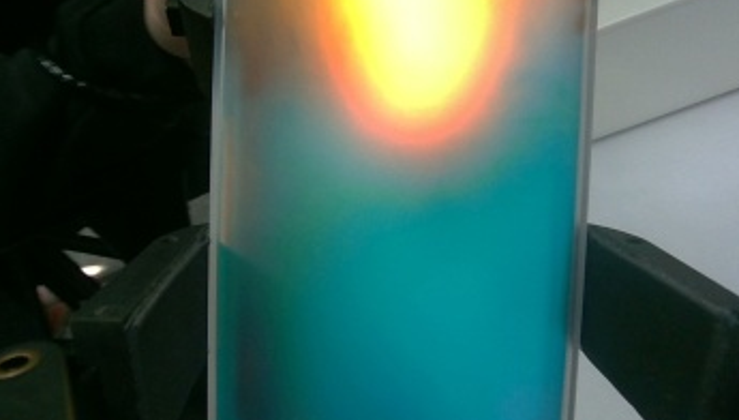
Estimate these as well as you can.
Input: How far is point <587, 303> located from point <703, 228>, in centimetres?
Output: That's roughly 25.1 centimetres.
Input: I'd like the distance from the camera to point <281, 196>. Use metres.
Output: 0.082 metres, roughly.
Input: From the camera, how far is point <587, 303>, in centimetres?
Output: That's 8.7 centimetres.
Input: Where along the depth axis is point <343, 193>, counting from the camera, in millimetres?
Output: Approximately 83 millimetres.
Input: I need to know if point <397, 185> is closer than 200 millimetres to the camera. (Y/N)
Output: Y
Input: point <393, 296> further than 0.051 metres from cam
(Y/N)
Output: Y
